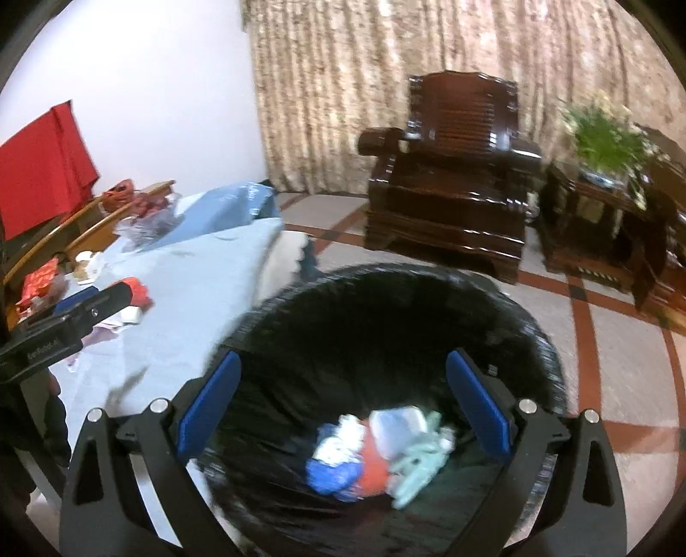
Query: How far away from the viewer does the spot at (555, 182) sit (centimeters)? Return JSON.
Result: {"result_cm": 115.5}
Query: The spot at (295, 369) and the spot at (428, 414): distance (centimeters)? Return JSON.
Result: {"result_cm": 22.3}
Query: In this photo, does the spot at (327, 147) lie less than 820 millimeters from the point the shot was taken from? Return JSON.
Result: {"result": false}
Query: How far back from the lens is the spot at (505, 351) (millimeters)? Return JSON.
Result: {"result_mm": 229}
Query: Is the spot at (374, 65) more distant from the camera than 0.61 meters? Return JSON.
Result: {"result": true}
